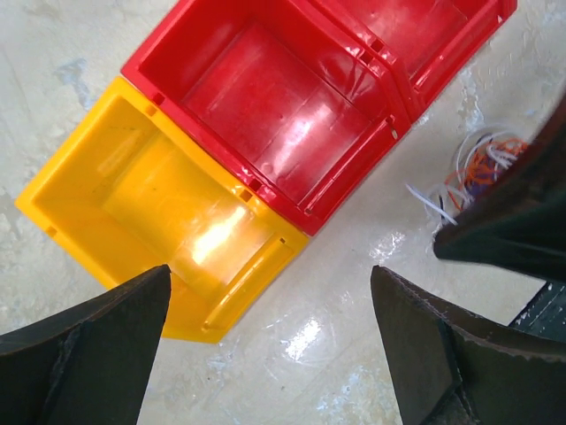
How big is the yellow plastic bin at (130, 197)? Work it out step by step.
True size ≈ 18.1 cm
Edge pixels: (67, 141), (252, 301)
Size in the image = sqrt((252 - 67)^2 + (301 - 141)^2) = 245 px
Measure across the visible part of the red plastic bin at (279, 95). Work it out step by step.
True size ≈ 11.8 cm
Edge pixels: (213, 156), (331, 23)
Size in the image = sqrt((331 - 213)^2 + (156 - 23)^2) = 178 px
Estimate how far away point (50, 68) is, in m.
0.317
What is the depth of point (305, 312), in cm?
31.3
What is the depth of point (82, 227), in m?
0.263
